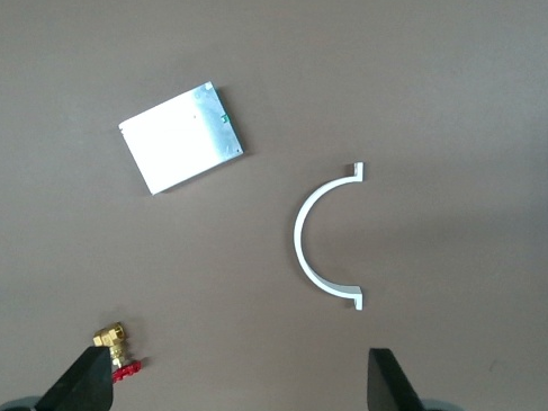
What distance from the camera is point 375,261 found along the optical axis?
61.2cm

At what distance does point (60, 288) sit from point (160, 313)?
0.478ft

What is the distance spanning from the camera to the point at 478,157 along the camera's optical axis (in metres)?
0.60

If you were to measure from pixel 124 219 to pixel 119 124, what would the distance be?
0.13 meters

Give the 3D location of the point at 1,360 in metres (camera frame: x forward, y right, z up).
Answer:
(0.620, -0.395, -0.225)

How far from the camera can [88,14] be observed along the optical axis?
567 millimetres

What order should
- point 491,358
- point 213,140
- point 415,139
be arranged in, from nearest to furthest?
point 213,140, point 415,139, point 491,358

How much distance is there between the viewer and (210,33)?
57.3cm

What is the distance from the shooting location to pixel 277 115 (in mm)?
587

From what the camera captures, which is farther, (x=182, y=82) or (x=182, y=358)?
(x=182, y=358)

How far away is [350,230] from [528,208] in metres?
0.25

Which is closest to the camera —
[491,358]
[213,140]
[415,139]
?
[213,140]

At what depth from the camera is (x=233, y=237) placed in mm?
605

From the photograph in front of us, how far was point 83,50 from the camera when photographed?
57.2 cm

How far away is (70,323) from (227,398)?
0.824 ft

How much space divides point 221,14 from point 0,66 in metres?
0.30

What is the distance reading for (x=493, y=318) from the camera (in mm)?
624

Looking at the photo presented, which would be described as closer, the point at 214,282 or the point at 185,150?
the point at 185,150

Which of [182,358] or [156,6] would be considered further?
[182,358]

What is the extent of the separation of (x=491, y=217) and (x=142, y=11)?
1.797 feet

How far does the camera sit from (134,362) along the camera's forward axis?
2.037 feet

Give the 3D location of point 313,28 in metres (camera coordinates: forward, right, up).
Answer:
(0.574, 0.052, 0.233)

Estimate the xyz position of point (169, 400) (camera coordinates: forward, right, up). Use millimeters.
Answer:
(631, -153, -285)
